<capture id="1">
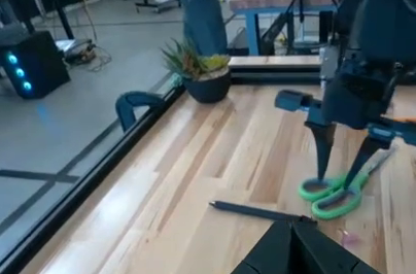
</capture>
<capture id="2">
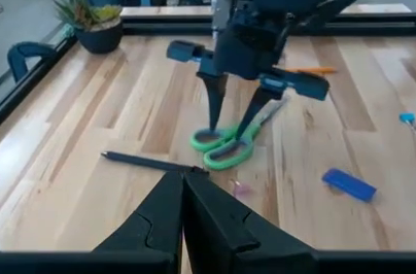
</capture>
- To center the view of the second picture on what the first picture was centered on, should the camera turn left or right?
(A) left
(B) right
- A
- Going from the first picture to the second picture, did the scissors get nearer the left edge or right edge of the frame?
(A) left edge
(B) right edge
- A
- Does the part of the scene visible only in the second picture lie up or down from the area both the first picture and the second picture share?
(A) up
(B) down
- B
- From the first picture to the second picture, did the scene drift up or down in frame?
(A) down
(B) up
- B
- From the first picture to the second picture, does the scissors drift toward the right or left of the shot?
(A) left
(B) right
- A
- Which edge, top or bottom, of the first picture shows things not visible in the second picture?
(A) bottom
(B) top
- B
